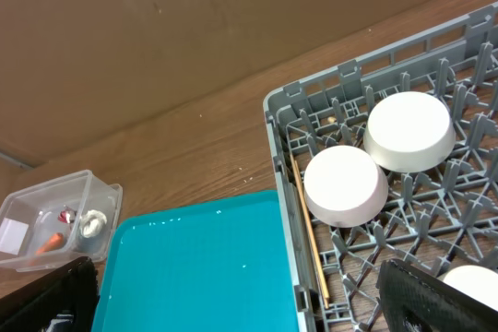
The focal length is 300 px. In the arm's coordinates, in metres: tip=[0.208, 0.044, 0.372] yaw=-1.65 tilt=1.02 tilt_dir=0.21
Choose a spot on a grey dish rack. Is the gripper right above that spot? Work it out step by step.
Grey dish rack: at (455, 220)
Where the gripper would land: (360, 323)
Gap right in the image ~ 0.140 m
Gap up in the image ~ 0.115 m
Image right, in the arm's axes = (cos(yaw), sin(yaw)) = (cos(-1.65), sin(-1.65)) = (-0.079, -0.997)
Image up, in the arm's axes = (-sin(yaw), cos(yaw)) = (0.997, -0.079)
Move = gap right * image right + gap up * image up = 0.140 * (-0.079, -0.997) + 0.115 * (0.997, -0.079) = (0.104, -0.149) m
Target = tip + move = (0.208, 0.044) + (0.104, -0.149) = (0.312, -0.105) m
Distance to move = sqrt(0.104**2 + (-0.149)**2) = 0.182 m
Lined up (within 0.02 m)? 0.182 >= 0.02, so no
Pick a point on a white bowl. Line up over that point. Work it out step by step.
White bowl: at (409, 137)
Where the gripper would land: (360, 323)
Gap right in the image ~ 0.109 m
Gap up in the image ~ 0.209 m
Image right, in the arm's axes = (cos(yaw), sin(yaw)) = (cos(-1.65), sin(-1.65)) = (-0.079, -0.997)
Image up, in the arm's axes = (-sin(yaw), cos(yaw)) = (0.997, -0.079)
Move = gap right * image right + gap up * image up = 0.109 * (-0.079, -0.997) + 0.209 * (0.997, -0.079) = (0.200, -0.125) m
Target = tip + move = (0.208, 0.044) + (0.200, -0.125) = (0.408, -0.081) m
Distance to move = sqrt(0.200**2 + (-0.125)**2) = 0.236 m
Lined up to begin with (within 0.02 m)? 0.236 >= 0.02, so no
